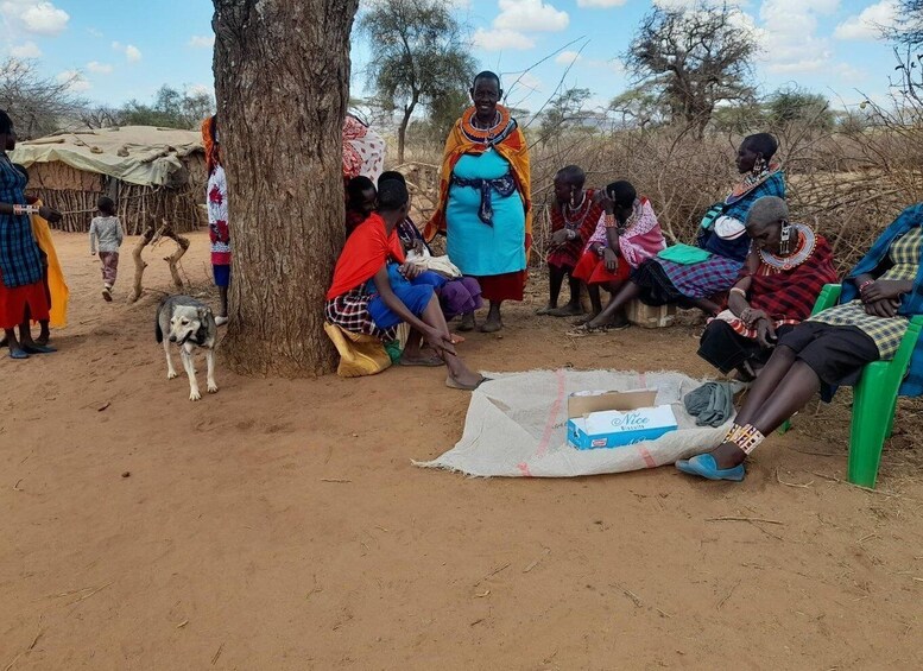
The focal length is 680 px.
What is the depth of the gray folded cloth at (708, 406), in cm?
334.6
